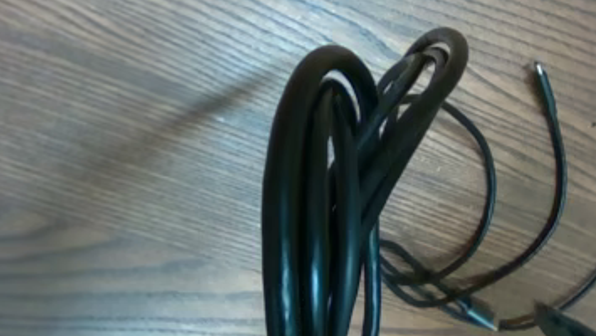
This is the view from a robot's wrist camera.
Query: How far back from the lens is the surface at (x=182, y=54)? Reply in plain English.
Result: About 30.4 centimetres.
Query: i need the depth for the surface at (x=533, y=145)
Reply in plain English.
Result: 35.9 centimetres, roughly.
Query: Am I right that the surface at (x=559, y=155) is closer to the camera than the surface at (x=27, y=304), or not? True or false?
Result: false
Query: Depth reading at the surface at (x=298, y=41)? Reply in plain English.
Result: It's 31.8 centimetres away.
Query: Is the surface at (x=595, y=234) nearer than 90 centimetres to the camera or not? True or false?
Result: true
